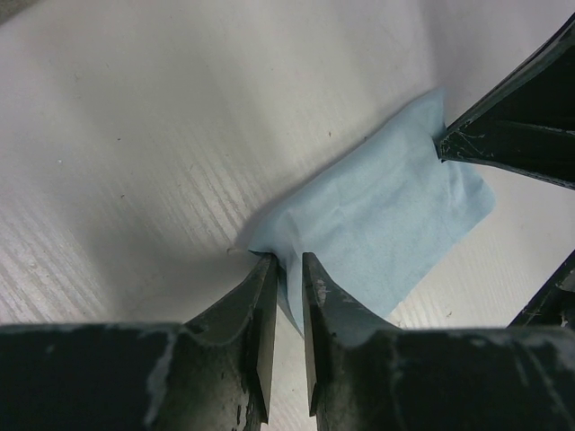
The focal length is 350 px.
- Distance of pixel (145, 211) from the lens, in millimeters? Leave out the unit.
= 128
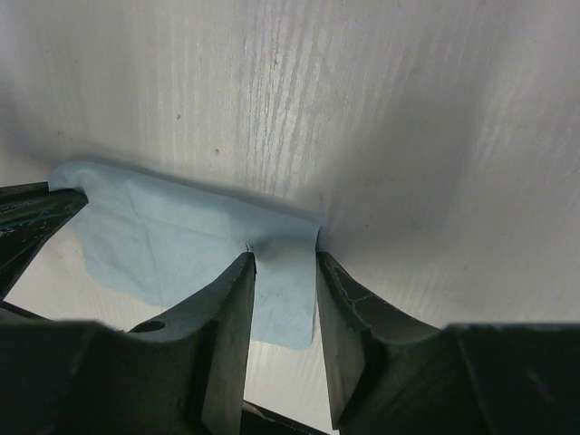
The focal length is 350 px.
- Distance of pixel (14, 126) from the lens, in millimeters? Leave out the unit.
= 175
